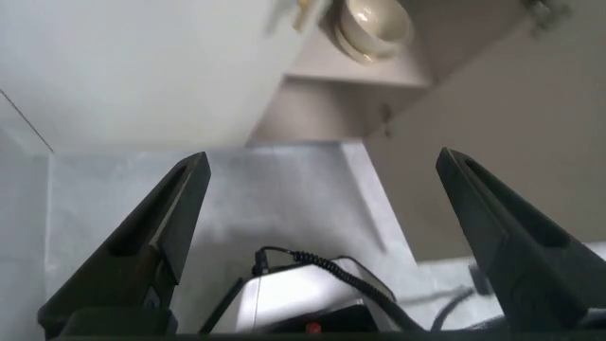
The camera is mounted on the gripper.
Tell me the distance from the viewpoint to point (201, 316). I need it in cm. 72.0 cm
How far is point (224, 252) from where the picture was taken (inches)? 31.1 in
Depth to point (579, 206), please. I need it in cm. 50.1 cm
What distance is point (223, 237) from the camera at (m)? 0.798 m
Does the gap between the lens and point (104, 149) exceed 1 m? no
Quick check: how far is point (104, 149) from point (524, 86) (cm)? 79.6 cm
